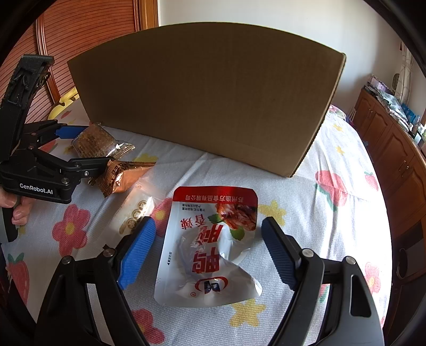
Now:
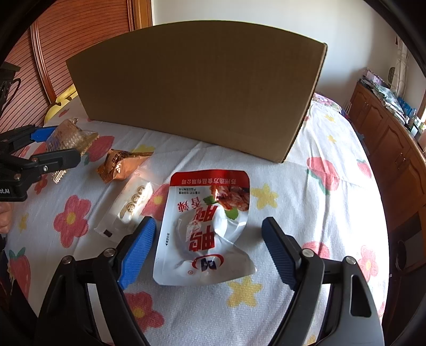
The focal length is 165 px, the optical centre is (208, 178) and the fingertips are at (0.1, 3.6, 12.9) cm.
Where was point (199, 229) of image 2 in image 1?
[203, 250]
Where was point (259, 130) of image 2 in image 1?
[270, 144]
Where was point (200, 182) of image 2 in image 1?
[205, 199]
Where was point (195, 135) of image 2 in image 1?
[200, 145]
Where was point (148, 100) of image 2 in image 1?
[152, 106]
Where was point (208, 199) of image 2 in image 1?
[213, 217]
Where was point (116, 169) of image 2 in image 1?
[116, 182]
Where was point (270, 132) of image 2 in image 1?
[281, 146]
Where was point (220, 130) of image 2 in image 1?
[228, 142]
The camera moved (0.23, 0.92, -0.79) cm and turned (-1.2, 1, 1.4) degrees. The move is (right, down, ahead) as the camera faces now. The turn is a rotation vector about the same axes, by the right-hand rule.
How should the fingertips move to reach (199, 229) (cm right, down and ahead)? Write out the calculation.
Match in image 1: (203, 250)
Lens distortion: too large to triangulate
Depth ≈ 9.7 cm
Right of the camera ≈ -0.6 cm
Down from the camera ≈ 3.2 cm
From the fingertips = (right, down, depth) - fingertips = (-0.6, 3.2, 9.7) - (0.1, 3.6, 12.9) = (-0.7, -0.4, -3.2) cm
Would closing now pinch that exact spot? maybe
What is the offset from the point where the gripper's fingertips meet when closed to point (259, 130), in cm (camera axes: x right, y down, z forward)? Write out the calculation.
Match in image 1: (270, 144)
Lens distortion: small
Without the rotation = (270, 144) rotated by (1.2, -1, -1.4) degrees = (266, 139)
Parallax in y = 139 - 130 = 9 px, too small to triangulate
Depth ≈ 13.1 cm
Right of the camera ≈ 4.4 cm
Down from the camera ≈ -4.0 cm
From the fingertips = (right, down, depth) - fingertips = (4.4, -4.0, 13.1) - (0.1, 3.6, 12.9) = (4.3, -7.6, 0.2) cm
Would closing now pinch that exact spot? no
